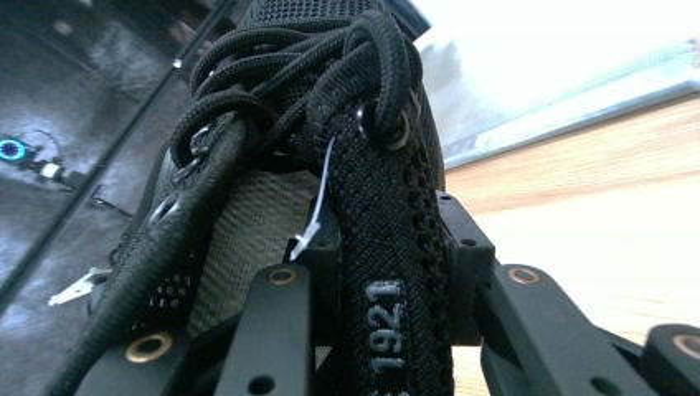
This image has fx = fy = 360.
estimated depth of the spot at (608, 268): 7.0 inches
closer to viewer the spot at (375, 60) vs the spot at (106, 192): the spot at (375, 60)
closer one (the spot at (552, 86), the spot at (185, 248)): the spot at (185, 248)
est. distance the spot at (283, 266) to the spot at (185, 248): 0.8 inches
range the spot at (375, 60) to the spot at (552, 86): 9.6 inches
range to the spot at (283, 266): 3.1 inches
